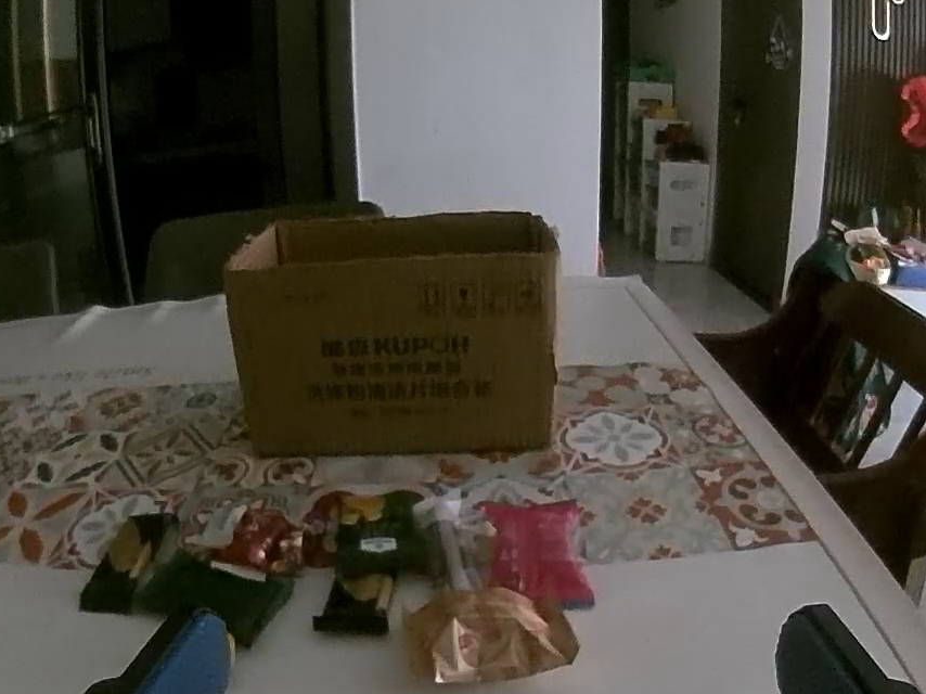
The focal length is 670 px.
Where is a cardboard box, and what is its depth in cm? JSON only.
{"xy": [375, 334], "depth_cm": 44.6}
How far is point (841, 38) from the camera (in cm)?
207.2
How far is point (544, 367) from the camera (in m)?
0.464
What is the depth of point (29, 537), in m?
0.391
